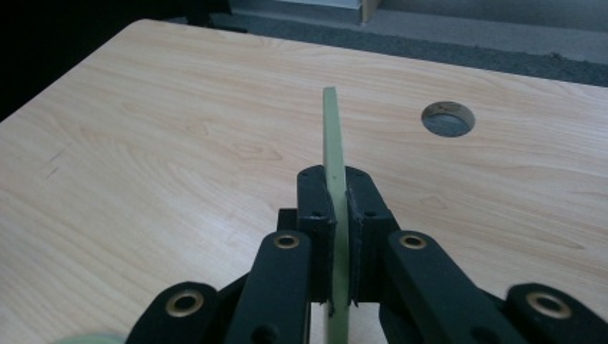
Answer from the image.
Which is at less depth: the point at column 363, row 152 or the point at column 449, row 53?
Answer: the point at column 363, row 152
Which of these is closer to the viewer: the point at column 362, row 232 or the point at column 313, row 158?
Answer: the point at column 362, row 232
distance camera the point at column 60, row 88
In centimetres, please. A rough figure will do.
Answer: 46 centimeters
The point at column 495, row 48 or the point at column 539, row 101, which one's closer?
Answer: the point at column 539, row 101
